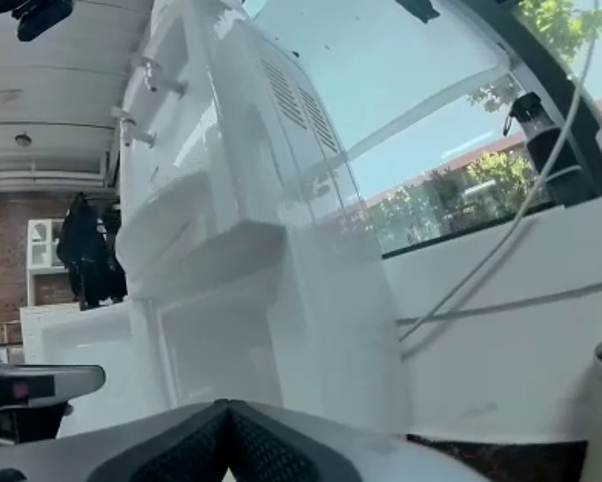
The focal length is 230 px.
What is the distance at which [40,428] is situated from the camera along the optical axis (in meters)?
0.075

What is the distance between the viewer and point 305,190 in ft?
0.731

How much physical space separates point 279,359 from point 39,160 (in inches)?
167.15

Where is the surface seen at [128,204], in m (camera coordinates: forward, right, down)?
(0.337, -0.293, -0.079)

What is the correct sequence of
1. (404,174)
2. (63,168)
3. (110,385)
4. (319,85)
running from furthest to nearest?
(63,168) → (319,85) → (404,174) → (110,385)

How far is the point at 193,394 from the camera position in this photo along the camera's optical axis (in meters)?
0.287

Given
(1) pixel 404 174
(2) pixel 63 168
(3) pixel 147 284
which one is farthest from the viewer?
(2) pixel 63 168

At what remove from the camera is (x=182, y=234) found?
0.176m

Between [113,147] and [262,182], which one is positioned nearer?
[262,182]

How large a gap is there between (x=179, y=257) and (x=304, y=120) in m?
0.239

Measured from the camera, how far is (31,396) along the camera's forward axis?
69mm

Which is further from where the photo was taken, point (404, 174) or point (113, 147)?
point (113, 147)

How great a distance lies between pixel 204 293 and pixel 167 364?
0.168 meters

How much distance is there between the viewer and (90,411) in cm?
26.1

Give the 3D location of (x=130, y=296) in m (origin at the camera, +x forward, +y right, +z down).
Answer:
(0.288, -0.263, 0.079)

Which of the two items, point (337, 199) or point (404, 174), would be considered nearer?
point (337, 199)

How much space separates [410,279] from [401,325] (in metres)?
0.072

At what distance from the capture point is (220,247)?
166 millimetres

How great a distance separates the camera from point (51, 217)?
212.8 centimetres

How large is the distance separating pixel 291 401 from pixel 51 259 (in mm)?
3436

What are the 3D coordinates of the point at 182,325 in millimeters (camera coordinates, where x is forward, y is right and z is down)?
(294, -171, 123)

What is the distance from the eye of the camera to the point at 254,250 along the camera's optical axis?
0.575 feet

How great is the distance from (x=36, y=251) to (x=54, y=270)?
34.8 centimetres
